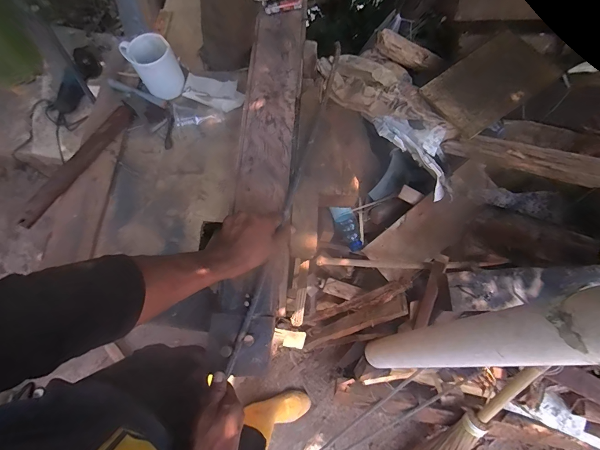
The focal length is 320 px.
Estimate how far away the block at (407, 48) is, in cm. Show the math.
Edge pixels: (376, 34), (439, 67)
Physical span ≈ 20.3 cm
Apparent span = sqrt((439 - 376)^2 + (67 - 34)^2) = 71 px
Depth = focal length * physical span / apparent span = 320 * 20.3 / 71 = 91.5 cm
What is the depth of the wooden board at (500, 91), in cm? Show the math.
Edge pixels: (442, 117), (537, 50)
Physical span ≈ 31.1 cm
Apparent span = sqrt((537 - 442)^2 + (117 - 50)^2) = 116 px
Depth = focal length * physical span / apparent span = 320 * 31.1 / 116 = 85.8 cm
